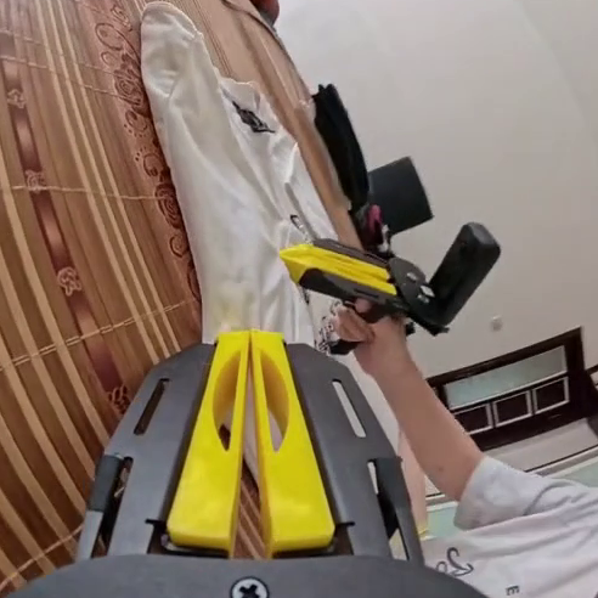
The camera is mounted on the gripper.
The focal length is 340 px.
Q: Depth difference? the surface at <385, 91> vs. the surface at <308, 215>. Give it in cm.
A: 227.4
Q: Depth difference? the surface at <415, 209> vs. the surface at <176, 293>. Give it in cm.
A: 236.1
Q: Depth difference? the surface at <436, 176> vs. the surface at <232, 287>. Give it in cm.
A: 277.7
Q: Give the depth of the surface at <226, 187> relative to the camera. Give it in cm.
A: 30.0
